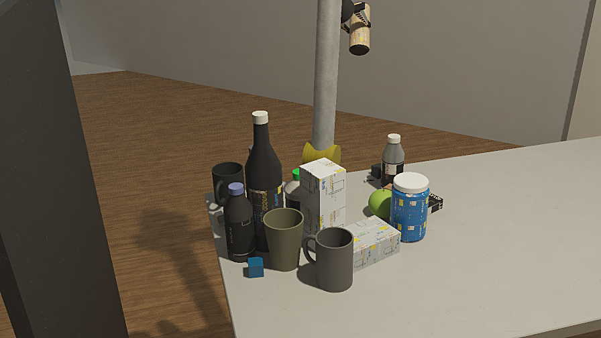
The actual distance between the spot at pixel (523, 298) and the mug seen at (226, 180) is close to 0.69 m.
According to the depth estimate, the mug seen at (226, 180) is 1.31 m from the camera.
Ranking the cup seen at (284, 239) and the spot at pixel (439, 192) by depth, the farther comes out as the spot at pixel (439, 192).
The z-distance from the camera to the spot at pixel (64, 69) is 1.14 m.
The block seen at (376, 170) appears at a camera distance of 1.44 m.
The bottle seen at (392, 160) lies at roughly 1.33 m from the camera.
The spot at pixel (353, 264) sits 1.09 m from the camera.
